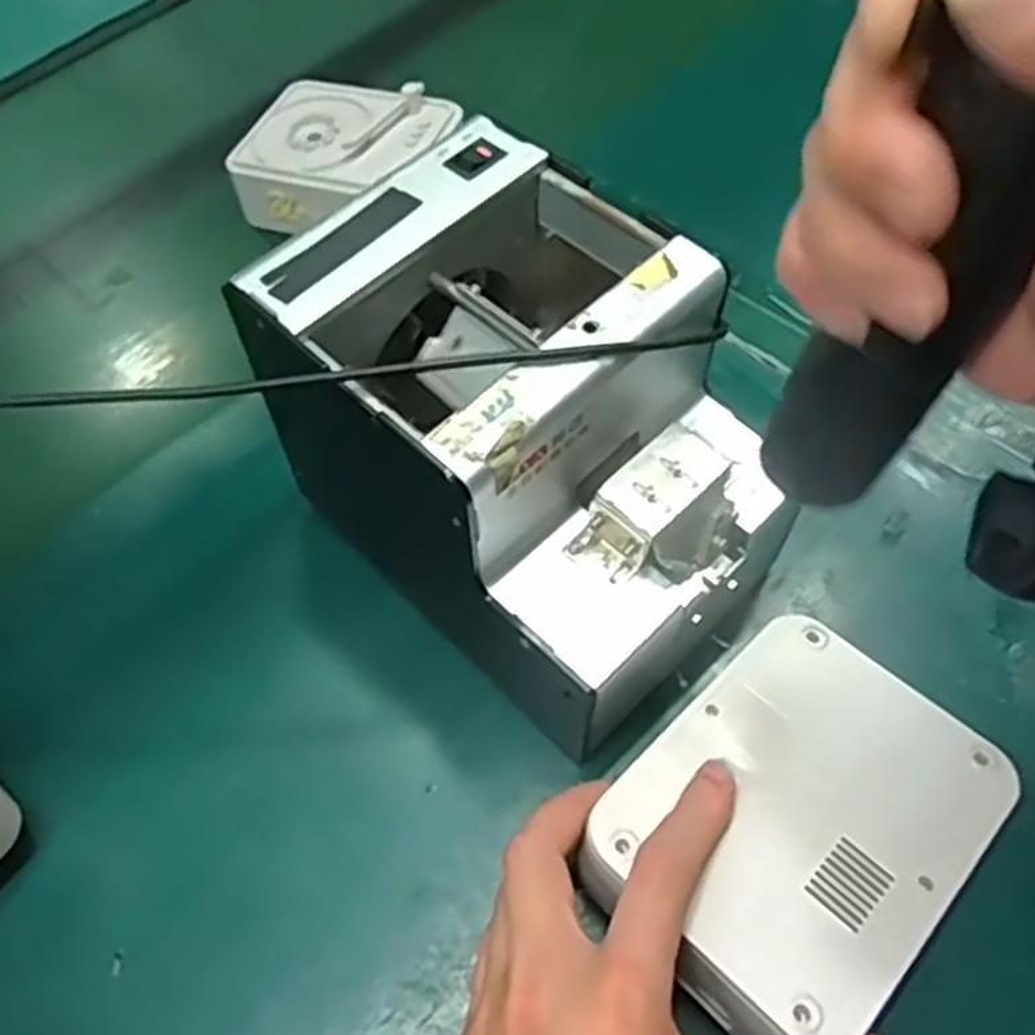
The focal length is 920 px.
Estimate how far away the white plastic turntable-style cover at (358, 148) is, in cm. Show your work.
Edge pixels: (240, 209), (425, 86)
True span ≈ 13.8 cm
Apparent span = √((425 - 240)² + (209 - 86)²) = 222 px
Depth = focal length × true span / apparent span = 920 × 13.8 / 222 = 57.2 cm
